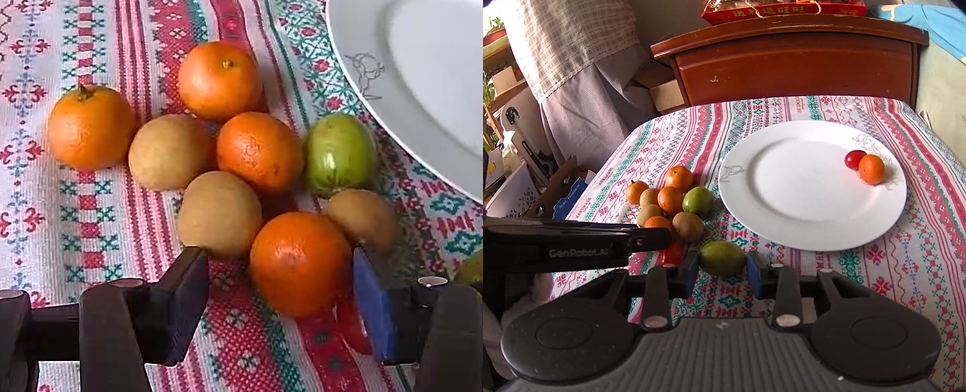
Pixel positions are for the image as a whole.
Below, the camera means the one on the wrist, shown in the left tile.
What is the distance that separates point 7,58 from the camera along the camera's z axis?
0.218 meters

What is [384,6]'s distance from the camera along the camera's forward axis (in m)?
0.276

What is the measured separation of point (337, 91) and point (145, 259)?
4.57 inches

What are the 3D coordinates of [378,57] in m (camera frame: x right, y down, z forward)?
(0.064, -0.064, 0.246)

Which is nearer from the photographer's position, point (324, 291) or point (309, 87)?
point (324, 291)

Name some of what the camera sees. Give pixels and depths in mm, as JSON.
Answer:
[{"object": "dimpled round orange", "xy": [300, 263], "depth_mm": 164}, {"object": "glossy white plate", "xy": [469, 164], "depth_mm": 217}]

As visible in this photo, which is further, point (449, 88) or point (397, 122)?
point (449, 88)

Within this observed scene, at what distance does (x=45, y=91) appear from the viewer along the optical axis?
0.211m

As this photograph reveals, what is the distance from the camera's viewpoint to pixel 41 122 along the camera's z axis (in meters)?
0.201

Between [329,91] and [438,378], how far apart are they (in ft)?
0.605

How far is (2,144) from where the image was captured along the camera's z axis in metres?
0.194

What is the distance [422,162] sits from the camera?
20.7 centimetres

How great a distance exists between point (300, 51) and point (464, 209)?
105 millimetres

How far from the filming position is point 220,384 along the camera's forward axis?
0.161 metres

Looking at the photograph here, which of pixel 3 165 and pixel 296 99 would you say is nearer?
pixel 3 165

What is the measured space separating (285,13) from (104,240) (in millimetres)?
153

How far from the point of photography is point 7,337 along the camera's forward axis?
0.085m

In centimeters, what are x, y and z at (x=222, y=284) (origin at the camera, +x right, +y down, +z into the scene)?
(-0.6, 2.9, 18.0)
